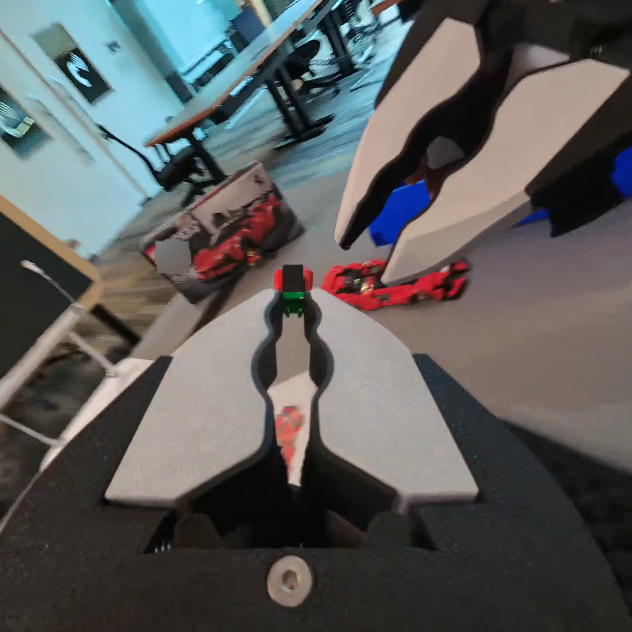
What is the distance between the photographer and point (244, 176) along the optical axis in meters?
0.618

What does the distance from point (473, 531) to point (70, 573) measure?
0.198 feet

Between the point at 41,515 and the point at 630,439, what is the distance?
331 mm

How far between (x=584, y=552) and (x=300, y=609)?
0.141 ft

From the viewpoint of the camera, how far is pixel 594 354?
0.314 meters

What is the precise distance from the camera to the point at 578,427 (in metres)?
0.285

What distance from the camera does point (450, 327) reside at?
0.397m

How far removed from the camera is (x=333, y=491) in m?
0.072

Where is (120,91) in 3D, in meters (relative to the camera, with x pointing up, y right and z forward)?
(2.868, -2.515, 4.683)

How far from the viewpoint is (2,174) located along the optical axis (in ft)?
12.260

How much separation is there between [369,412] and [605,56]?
128mm

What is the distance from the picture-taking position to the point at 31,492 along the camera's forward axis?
62mm

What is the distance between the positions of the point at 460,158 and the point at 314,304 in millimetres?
115

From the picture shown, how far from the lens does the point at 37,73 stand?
13.025 ft

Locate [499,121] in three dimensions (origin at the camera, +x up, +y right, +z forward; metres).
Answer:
(0.065, 0.061, 0.131)

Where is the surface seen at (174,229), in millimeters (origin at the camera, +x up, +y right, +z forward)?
(150, -246, 637)

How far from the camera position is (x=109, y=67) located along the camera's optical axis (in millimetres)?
4575
